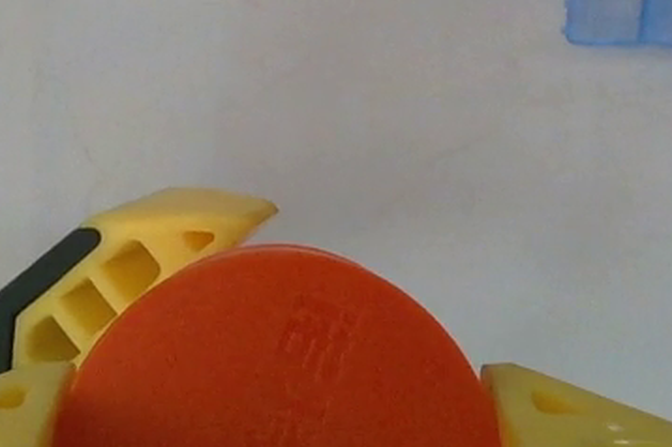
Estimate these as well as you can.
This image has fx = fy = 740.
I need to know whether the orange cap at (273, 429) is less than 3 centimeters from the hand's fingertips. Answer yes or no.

yes

